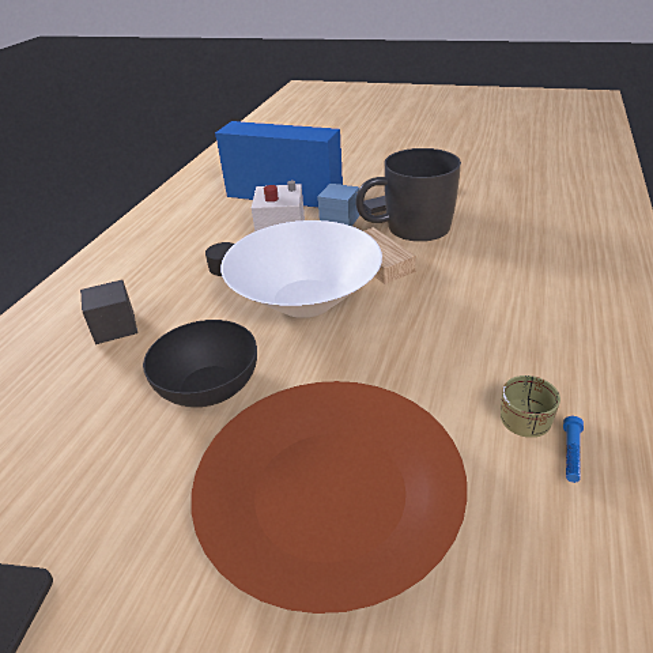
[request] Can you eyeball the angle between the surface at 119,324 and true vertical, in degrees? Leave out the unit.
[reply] 0
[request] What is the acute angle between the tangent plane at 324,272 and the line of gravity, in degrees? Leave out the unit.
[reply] 45
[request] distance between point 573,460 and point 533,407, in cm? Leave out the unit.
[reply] 6.4
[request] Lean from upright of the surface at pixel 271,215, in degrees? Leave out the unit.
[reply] 0
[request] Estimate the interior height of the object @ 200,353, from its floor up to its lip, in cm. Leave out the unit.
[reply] 3.7
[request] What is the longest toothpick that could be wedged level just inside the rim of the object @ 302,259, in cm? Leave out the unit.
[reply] 16.3
